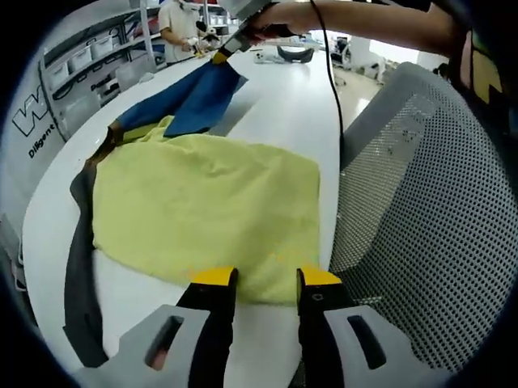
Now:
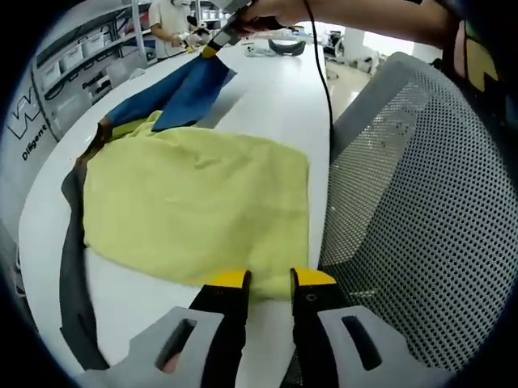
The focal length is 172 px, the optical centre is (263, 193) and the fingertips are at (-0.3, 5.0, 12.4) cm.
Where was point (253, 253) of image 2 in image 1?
[264, 260]
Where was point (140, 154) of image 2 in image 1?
[151, 160]
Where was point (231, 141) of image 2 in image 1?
[245, 150]
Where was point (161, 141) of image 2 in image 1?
[174, 148]
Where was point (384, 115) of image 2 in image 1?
[391, 124]
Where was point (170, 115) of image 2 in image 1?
[182, 122]
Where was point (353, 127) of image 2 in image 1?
[363, 136]
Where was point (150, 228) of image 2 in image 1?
[161, 233]
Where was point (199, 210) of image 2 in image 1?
[211, 217]
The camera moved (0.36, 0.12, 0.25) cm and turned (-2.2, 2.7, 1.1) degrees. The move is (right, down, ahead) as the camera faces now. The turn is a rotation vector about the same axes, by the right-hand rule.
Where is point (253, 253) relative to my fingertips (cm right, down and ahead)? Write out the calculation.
In image 1: (264, 260)
Lens distortion: small
Corrected for the turn = (264, 260) rotated by (2.2, -2.7, -1.1) degrees = (257, 253)
Parallax in x = 257 − 253 = 4 px, too small to triangulate
Depth ≈ 12.9 cm
Right of the camera ≈ -0.7 cm
Down from the camera ≈ 4.7 cm
Offset = (right, down, depth) − fingertips = (-0.7, 4.7, 12.9) − (-0.3, 5.0, 12.4) = (-0.4, -0.3, 0.5) cm
Between the fingers? yes
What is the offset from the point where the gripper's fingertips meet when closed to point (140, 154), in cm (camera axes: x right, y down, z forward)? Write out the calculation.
In image 1: (151, 160)
Lens distortion: too large to triangulate
Depth ≈ 18.6 cm
Right of the camera ≈ -16.7 cm
Down from the camera ≈ -5.3 cm
Offset = (right, down, depth) − fingertips = (-16.7, -5.3, 18.6) − (-0.3, 5.0, 12.4) = (-16.4, -10.3, 6.2) cm
Between the fingers? no
